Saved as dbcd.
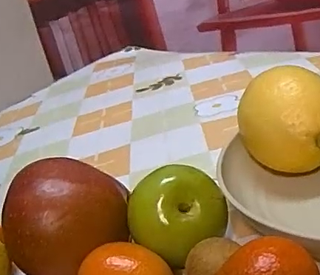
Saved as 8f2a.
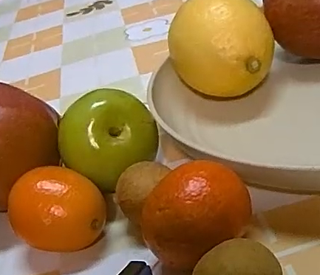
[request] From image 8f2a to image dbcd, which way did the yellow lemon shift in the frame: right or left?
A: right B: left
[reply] A
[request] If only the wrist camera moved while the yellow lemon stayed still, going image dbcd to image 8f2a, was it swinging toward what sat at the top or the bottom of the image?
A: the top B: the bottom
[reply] B
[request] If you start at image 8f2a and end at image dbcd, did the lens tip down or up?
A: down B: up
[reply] B
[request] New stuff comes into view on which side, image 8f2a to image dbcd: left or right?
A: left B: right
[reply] A
